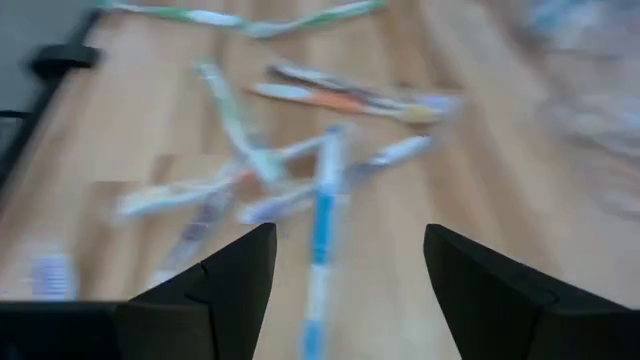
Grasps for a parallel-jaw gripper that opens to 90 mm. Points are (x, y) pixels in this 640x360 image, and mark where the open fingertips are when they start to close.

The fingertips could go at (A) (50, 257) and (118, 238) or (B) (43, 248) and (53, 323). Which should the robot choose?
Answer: B

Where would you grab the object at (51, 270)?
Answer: [[17, 293], [92, 266]]

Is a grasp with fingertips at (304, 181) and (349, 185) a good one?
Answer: Yes

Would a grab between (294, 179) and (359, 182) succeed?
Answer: Yes

